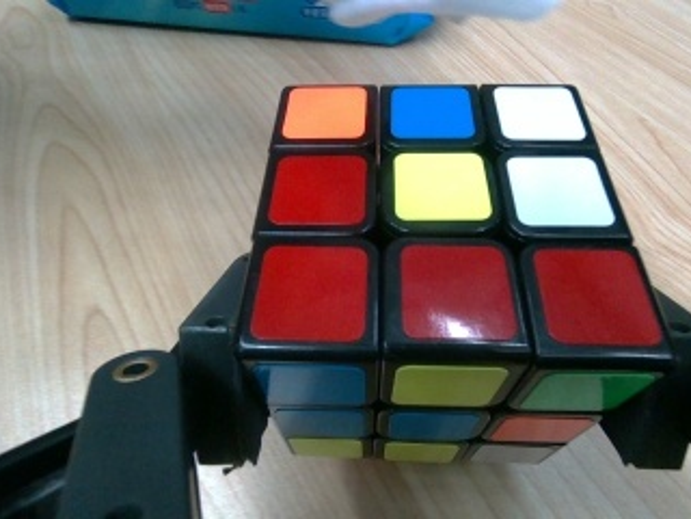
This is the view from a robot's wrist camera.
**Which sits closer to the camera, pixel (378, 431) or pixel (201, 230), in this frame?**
pixel (378, 431)

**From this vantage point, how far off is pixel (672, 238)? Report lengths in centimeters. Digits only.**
15.8

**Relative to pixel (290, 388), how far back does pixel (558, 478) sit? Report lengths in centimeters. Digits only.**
5.5

